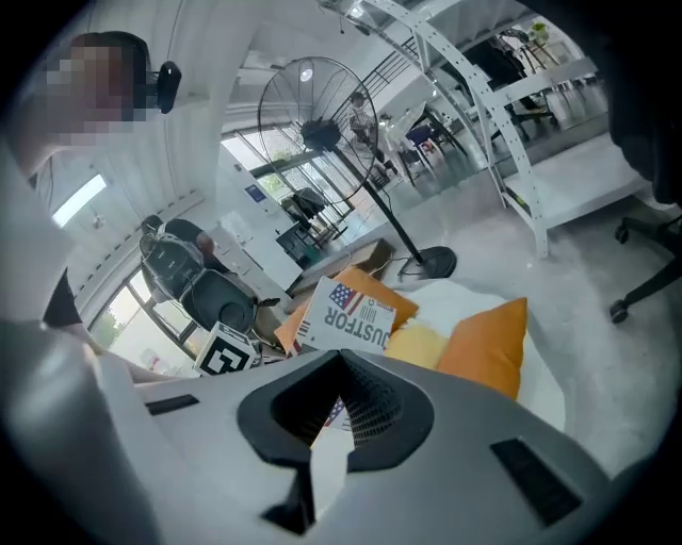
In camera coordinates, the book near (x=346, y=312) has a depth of 0.28 m.
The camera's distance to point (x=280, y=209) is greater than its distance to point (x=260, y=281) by 1.01 m.
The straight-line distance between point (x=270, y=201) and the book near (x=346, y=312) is 3.78 m.
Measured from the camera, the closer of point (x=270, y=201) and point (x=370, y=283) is point (x=370, y=283).
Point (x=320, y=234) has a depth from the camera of 4.00 m.
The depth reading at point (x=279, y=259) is 2.75 m.
